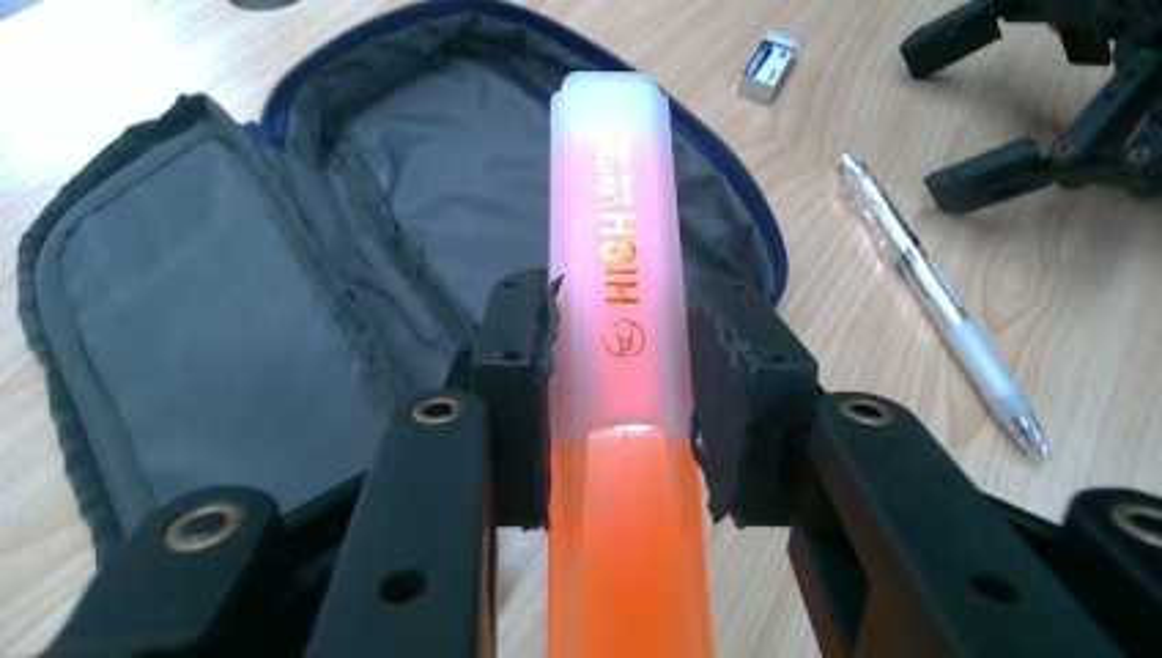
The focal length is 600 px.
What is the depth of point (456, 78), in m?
0.280
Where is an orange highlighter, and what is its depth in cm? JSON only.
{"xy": [626, 541], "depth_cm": 8.9}
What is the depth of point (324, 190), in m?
0.241
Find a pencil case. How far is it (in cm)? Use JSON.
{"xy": [264, 259], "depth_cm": 20.1}
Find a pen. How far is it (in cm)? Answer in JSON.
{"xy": [861, 193], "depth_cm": 25.7}
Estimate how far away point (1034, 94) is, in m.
0.306
